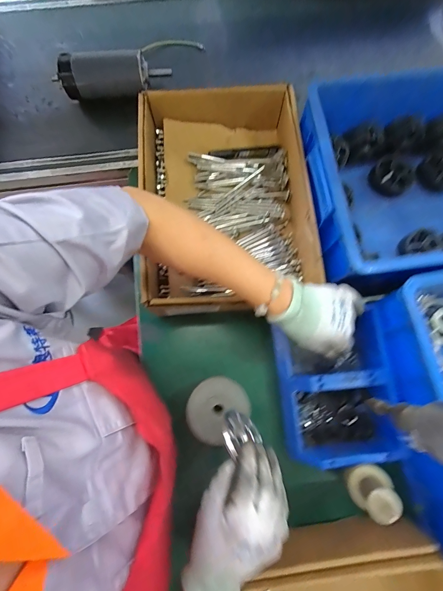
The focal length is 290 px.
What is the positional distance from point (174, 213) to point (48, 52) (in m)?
0.713

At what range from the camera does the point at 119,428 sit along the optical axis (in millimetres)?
244

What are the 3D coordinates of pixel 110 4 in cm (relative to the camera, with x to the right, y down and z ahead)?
(-26.8, -70.5, 69.1)

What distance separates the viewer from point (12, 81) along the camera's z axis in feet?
2.019

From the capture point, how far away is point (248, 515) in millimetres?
271

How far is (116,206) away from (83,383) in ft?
0.533

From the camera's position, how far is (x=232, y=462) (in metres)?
0.325

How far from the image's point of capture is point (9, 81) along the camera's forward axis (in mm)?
616

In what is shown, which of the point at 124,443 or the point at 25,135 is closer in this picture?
the point at 124,443

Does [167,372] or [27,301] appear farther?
[167,372]

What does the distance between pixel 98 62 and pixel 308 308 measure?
23.99 inches

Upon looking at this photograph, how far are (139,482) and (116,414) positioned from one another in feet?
0.207

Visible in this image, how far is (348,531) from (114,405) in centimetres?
37.1

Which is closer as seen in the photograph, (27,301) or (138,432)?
(27,301)

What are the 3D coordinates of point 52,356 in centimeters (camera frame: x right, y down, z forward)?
(-13.0, 4.7, 21.8)

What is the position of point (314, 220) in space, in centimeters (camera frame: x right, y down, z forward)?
(14.3, -11.5, 44.0)

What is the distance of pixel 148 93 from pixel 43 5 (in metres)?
0.509

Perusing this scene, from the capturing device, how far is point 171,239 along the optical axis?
1.016ft

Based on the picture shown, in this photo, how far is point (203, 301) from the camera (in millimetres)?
400

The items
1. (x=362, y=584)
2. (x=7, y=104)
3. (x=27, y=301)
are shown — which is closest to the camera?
(x=27, y=301)

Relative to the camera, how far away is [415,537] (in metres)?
0.351

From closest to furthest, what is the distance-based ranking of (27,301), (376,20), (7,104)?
(27,301), (7,104), (376,20)

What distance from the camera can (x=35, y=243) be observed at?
214mm
